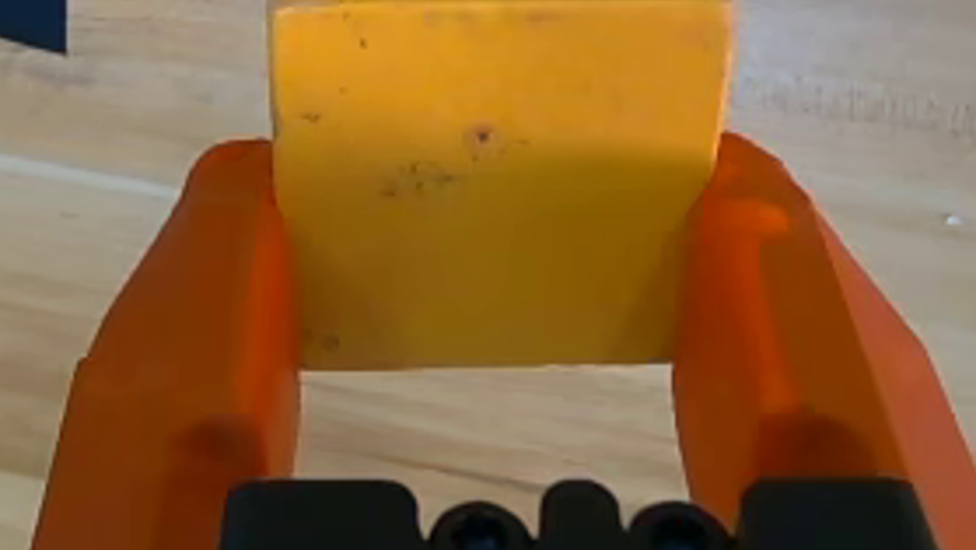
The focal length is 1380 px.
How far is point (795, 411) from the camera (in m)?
0.101
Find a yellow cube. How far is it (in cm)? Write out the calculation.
Location: (498, 8)
Edge pixels: (274, 103), (722, 103)
Apparent span = 722 − 274 = 448 px
True span ≈ 4.0 cm
Depth = focal length × true span ÷ apparent span = 1380 × 4.0 ÷ 448 = 12.3 cm
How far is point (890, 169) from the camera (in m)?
0.269
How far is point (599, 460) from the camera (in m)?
0.310
